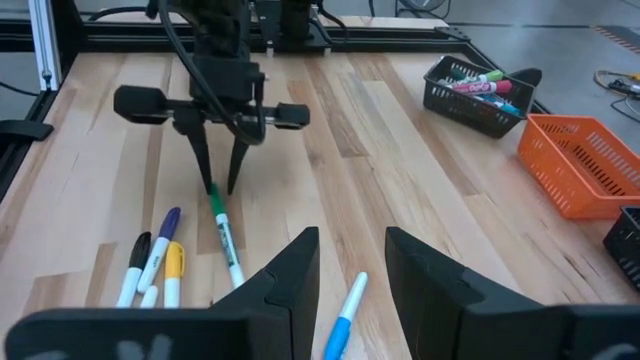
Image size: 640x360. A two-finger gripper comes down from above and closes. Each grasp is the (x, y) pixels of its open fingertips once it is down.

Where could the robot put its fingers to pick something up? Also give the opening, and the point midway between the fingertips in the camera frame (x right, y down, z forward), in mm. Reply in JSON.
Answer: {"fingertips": [[121, 264], [192, 270]], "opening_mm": 63, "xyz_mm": [-147, 77, 290]}

